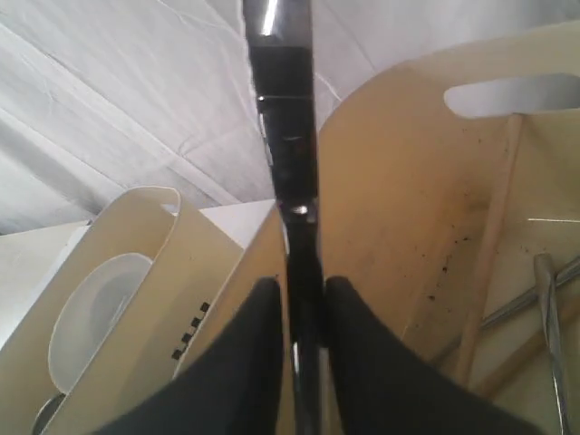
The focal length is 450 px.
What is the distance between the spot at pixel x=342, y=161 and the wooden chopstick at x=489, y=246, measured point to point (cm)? 12.9
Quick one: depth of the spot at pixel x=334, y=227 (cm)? 27.8
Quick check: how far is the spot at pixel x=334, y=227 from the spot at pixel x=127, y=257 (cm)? 20.9
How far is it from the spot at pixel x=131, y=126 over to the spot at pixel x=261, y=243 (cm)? 44.2
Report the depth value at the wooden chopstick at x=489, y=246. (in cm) 31.9
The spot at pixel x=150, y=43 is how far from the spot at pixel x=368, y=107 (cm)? 29.5
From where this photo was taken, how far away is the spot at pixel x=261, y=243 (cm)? 24.6
